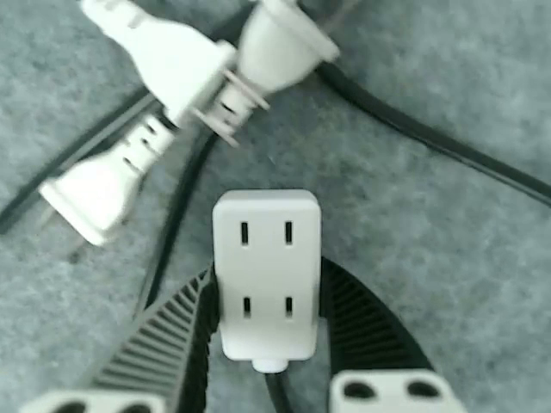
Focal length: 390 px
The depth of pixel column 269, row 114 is 0.114 metres.
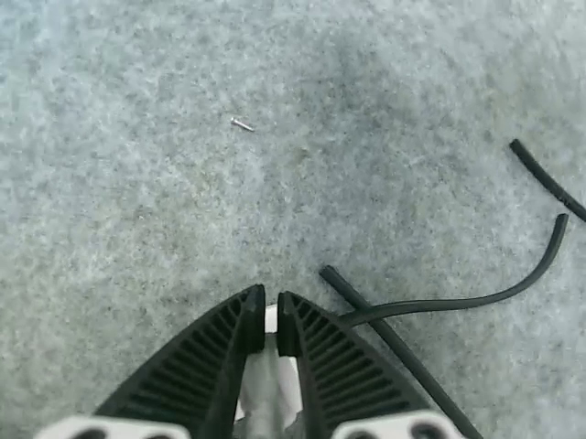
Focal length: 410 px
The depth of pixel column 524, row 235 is 0.188 metres.
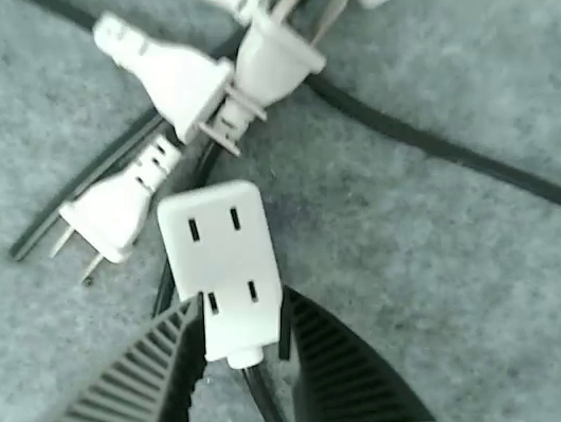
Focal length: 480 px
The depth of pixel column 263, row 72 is 0.139 metres.
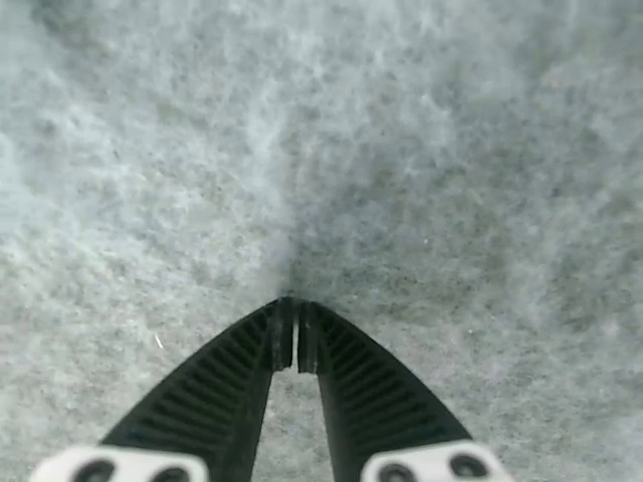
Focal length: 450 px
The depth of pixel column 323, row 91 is 0.091 metres.
